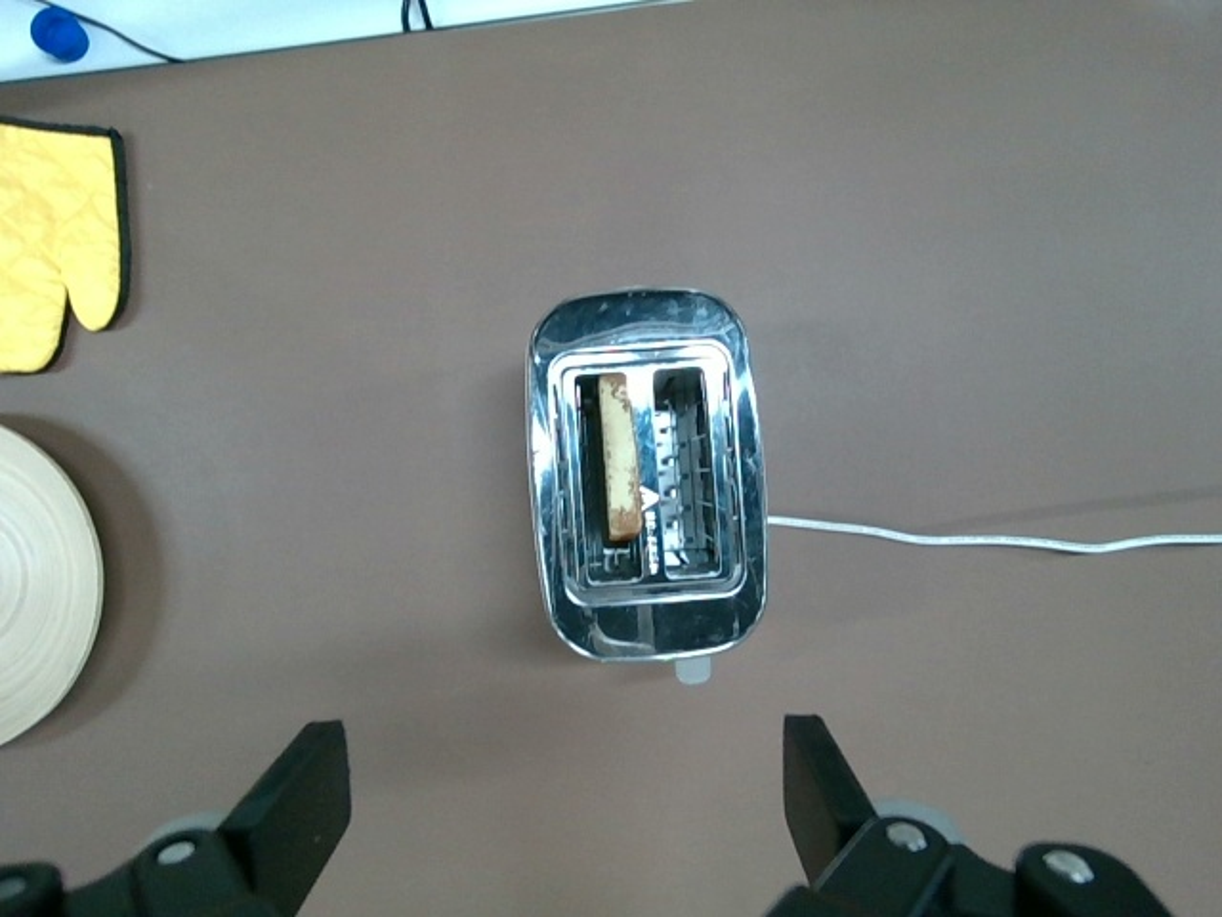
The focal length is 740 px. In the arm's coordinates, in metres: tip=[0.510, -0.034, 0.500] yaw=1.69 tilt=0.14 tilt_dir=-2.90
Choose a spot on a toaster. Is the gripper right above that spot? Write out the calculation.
Toaster: at (642, 428)
Going straight down, the gripper lands at: (603, 562)
Error right in the picture ≈ 0.027 m
Error up in the picture ≈ 0.088 m
Picture right, in the arm's axes = (cos(yaw), sin(yaw)) = (cos(1.69), sin(1.69)) = (-0.119, 0.993)
Picture up, in the arm's axes = (-sin(yaw), cos(yaw)) = (-0.993, -0.119)
Move = error right × picture right + error up × picture up = 0.027 × (-0.119, 0.993) + 0.088 × (-0.993, -0.119) = (-0.091, 0.016) m
Goal = tip + move = (0.510, -0.034) + (-0.091, 0.016) = (0.419, -0.018) m
Distance to move = √((-0.091)² + 0.016²) = 0.092 m
Lined up (within 0.02 m)? 0.092 ≥ 0.02, so no
